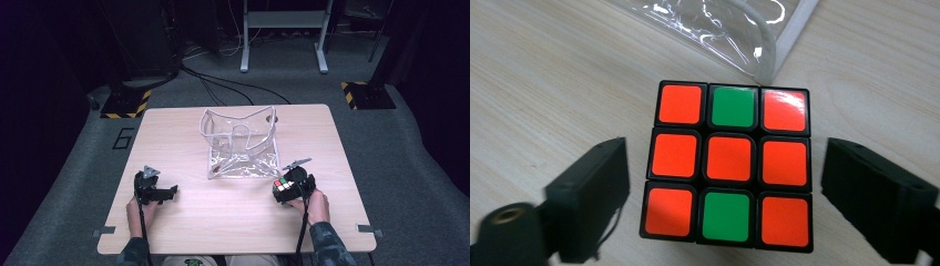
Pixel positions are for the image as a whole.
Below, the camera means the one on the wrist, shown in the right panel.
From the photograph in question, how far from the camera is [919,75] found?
14.7cm

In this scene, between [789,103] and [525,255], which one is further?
[789,103]

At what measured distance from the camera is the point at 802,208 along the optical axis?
77mm

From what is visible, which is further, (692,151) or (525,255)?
(692,151)

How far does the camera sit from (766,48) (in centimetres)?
15.5

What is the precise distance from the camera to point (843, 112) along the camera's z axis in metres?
0.143

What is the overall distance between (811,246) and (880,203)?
0.024m

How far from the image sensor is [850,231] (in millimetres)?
127

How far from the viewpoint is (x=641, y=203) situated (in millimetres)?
135

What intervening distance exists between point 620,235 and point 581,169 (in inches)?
3.14

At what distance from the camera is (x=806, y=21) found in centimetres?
15.9

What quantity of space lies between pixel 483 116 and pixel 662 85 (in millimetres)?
140

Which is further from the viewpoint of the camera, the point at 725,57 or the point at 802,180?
the point at 725,57

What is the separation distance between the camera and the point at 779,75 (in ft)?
0.493

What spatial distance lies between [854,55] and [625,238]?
0.575ft

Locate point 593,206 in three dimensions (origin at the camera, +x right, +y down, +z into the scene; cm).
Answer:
(-3.0, 2.0, 6.5)

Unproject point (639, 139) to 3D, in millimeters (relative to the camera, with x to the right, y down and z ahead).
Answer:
(-38, 4, 144)
